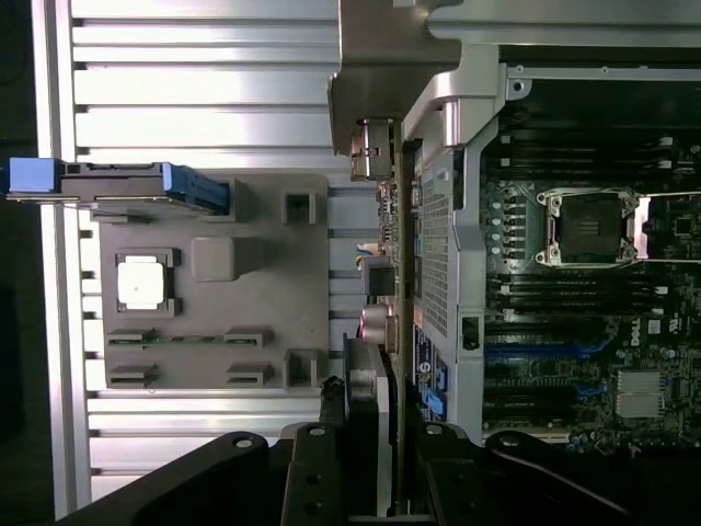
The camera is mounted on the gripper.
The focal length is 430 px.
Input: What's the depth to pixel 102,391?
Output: 42.8 cm or so.
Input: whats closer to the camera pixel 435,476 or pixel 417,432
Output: Pixel 435,476 is closer.
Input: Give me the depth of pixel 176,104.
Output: About 41.0 cm from the camera.
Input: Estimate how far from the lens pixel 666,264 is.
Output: Around 40.6 cm.
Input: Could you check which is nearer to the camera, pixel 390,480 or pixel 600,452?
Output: Pixel 390,480 is nearer.
